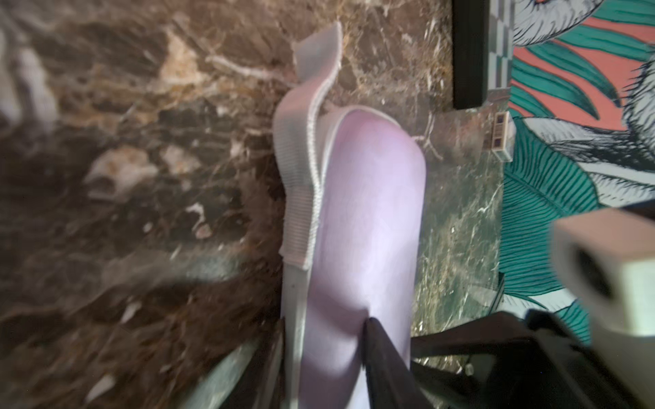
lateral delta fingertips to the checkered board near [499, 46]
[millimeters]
200 mm right.

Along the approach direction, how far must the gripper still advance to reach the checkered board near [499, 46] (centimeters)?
24.0 cm along the approach axis.

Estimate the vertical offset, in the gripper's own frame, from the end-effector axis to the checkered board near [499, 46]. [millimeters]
You'd move 115 mm up.

